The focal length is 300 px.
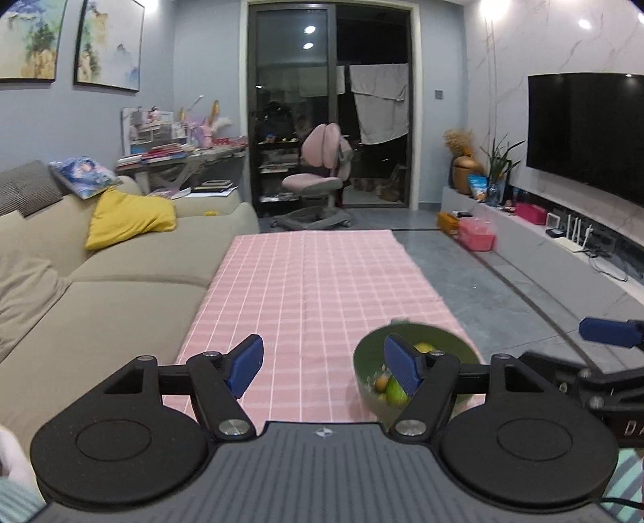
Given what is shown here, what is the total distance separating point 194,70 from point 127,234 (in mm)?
2251

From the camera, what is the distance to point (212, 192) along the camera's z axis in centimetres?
164.0

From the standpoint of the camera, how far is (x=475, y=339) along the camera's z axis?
116.2 centimetres

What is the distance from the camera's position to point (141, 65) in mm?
1639

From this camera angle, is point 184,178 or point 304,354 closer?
point 304,354

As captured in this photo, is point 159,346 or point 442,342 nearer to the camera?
point 442,342

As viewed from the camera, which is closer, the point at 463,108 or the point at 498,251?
the point at 498,251

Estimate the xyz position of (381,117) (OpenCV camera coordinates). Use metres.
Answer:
(0.696, -1.828, 3.259)

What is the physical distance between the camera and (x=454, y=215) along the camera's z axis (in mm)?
2444

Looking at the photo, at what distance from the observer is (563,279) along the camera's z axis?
1313 mm

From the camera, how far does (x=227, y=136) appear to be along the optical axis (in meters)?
2.63

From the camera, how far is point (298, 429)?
0.06 m

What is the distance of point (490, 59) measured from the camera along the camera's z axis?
1928mm

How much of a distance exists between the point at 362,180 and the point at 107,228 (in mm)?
3601

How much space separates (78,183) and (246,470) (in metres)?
1.54

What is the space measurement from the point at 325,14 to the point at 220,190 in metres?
2.33

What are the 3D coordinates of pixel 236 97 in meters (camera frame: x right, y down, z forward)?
(-0.850, -1.671, 2.499)
